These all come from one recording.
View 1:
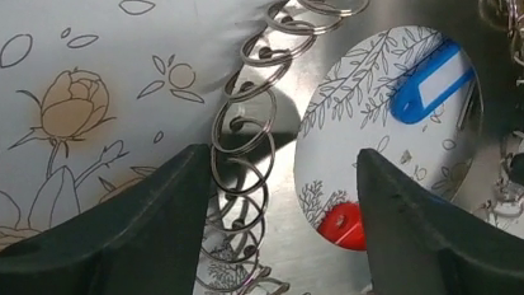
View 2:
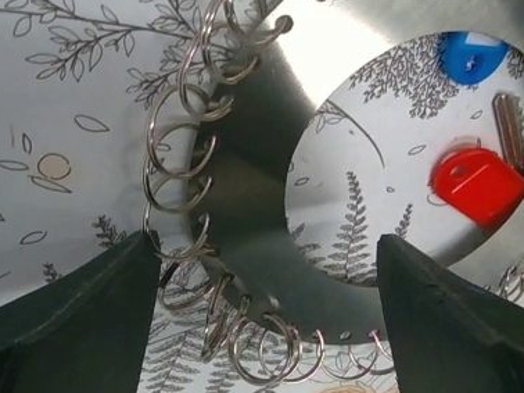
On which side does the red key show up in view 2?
right
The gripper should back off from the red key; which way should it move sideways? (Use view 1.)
left
